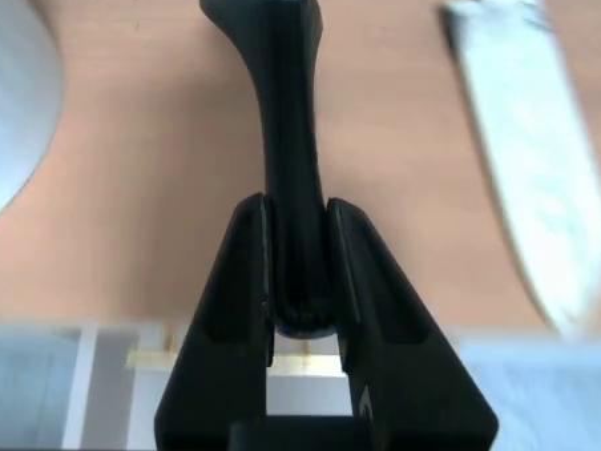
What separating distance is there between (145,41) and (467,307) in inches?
7.97

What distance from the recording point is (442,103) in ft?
0.689

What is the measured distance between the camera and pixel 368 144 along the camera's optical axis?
20.2 cm

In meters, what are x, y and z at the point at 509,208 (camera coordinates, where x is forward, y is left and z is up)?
(0.179, -0.083, 0.007)

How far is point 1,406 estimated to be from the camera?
0.878m

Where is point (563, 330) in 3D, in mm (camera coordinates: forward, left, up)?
(172, -99, -40)

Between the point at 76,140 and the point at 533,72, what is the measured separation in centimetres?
21.7

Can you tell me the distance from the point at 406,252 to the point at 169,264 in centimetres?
9.8

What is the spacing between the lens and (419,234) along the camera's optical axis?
0.607 ft

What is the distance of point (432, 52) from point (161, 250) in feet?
0.537

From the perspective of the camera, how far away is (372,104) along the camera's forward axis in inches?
8.31

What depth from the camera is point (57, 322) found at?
0.170 meters

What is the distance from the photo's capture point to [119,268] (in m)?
0.179

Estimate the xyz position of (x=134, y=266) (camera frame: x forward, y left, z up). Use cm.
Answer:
(17.9, 7.0, -1.7)

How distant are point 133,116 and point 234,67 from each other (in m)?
0.057

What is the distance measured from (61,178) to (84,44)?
80 millimetres

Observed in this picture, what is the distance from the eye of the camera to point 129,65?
0.218 metres

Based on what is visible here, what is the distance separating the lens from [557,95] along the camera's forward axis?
0.675 ft
